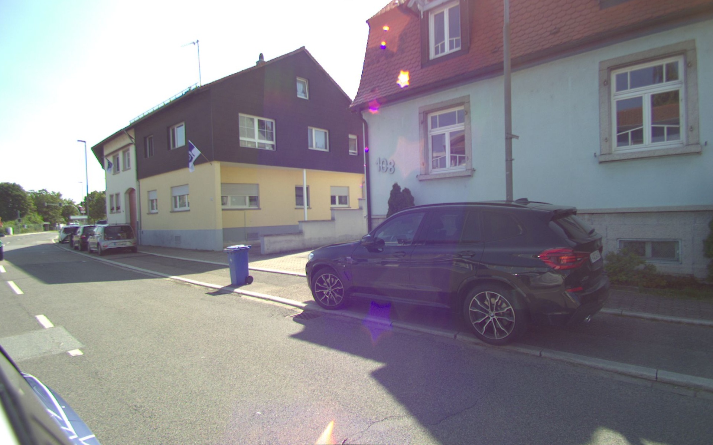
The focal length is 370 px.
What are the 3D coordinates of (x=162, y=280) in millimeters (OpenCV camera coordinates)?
(-5382, 1638, 10586)

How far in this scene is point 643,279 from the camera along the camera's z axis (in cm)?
694

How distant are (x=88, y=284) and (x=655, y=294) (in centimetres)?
1261

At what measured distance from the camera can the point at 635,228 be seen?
6959mm

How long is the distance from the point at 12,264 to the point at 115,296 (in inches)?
469

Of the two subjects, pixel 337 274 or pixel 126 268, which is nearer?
pixel 337 274

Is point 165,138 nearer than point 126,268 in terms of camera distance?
No

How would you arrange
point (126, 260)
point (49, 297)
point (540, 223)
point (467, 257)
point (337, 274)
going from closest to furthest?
point (540, 223) → point (467, 257) → point (337, 274) → point (49, 297) → point (126, 260)

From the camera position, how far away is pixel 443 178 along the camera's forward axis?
9496mm

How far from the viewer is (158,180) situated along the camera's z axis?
21.5 meters

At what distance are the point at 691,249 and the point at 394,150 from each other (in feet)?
21.9

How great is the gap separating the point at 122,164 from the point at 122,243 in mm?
10112

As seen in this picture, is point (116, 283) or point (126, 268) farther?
point (126, 268)

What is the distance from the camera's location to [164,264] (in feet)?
46.0

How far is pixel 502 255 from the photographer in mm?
4203

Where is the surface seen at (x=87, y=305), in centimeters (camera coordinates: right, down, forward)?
(-518, 161, 728)

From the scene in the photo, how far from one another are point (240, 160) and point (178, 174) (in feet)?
13.2

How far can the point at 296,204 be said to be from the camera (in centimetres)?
2217

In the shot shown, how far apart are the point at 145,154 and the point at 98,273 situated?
12717 mm

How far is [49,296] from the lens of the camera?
8.21 meters

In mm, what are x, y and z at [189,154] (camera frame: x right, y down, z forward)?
(-7212, -2905, 16551)

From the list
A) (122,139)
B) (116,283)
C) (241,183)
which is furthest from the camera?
(122,139)

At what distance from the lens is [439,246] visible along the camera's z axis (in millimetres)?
4861
